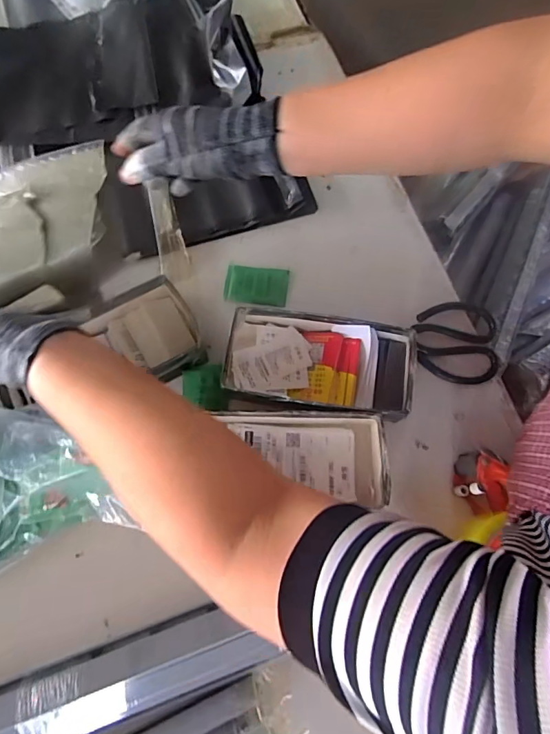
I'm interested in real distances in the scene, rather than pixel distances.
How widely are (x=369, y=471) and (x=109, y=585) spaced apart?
309mm

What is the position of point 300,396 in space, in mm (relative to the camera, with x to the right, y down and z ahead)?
(31, 35, 539)

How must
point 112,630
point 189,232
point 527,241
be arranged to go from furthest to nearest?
point 527,241 > point 189,232 > point 112,630

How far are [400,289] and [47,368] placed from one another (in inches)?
17.69

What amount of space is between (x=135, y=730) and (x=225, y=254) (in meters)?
0.526

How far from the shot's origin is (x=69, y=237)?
0.403 metres

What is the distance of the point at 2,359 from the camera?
35.2 cm

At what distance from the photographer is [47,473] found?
17.01 inches

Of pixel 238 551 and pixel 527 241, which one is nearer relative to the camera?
pixel 238 551

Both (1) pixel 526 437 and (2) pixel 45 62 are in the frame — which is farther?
(2) pixel 45 62

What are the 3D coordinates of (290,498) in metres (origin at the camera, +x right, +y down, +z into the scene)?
(0.010, 0.085, 0.294)

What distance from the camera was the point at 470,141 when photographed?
1.137 feet

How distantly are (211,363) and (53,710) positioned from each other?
36.6 cm

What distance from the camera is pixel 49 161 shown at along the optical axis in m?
0.433

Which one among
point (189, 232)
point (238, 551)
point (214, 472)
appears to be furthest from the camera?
point (189, 232)

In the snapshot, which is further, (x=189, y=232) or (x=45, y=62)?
(x=45, y=62)

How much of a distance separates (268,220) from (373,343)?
235 millimetres

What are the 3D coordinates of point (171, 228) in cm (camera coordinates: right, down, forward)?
(-14.3, -19.0, 62.3)

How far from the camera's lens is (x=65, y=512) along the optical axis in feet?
1.576

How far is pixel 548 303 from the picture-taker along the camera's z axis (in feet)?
3.208

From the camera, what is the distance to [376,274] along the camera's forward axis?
62.6 cm

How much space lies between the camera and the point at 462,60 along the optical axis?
0.329 m

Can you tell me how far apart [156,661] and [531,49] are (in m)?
0.568
